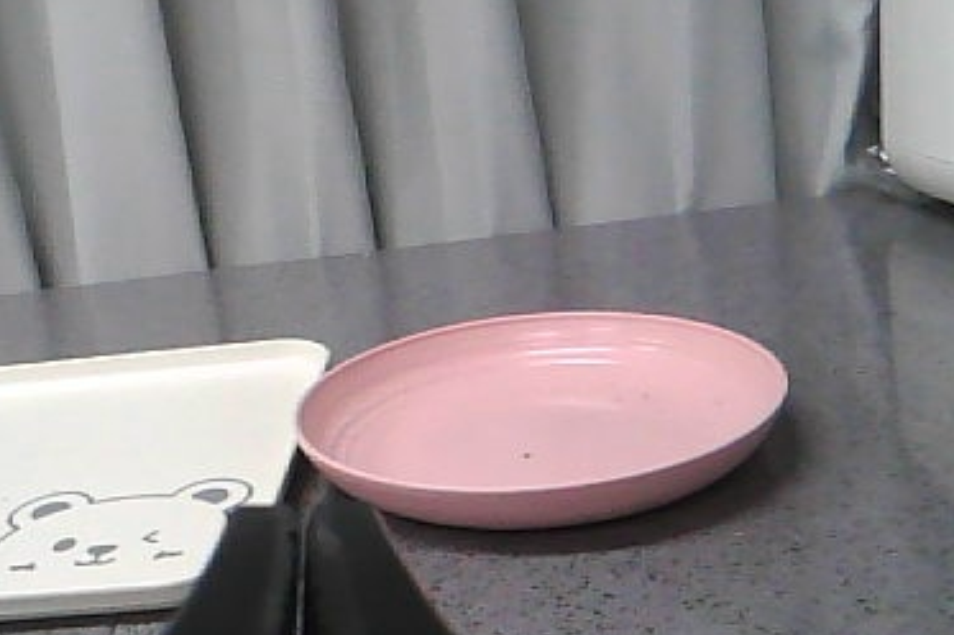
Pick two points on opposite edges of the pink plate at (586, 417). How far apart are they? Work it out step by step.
Physical span ≈ 18.5 cm
Opposite edges: (300, 433), (777, 407)
Apparent span = √((777 − 300)² + (433 − 407)²) = 478 px
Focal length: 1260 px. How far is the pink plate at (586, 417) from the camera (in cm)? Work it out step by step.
Distance from the camera = focal length × physical span / apparent span = 1260 × 18.5 / 478 = 48.8 cm
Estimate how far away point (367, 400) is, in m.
0.566
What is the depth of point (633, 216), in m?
0.905
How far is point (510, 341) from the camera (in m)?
0.601
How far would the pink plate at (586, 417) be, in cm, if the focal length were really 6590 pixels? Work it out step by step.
Distance from the camera = focal length × physical span / apparent span = 6590 × 18.5 / 478 = 255.1 cm
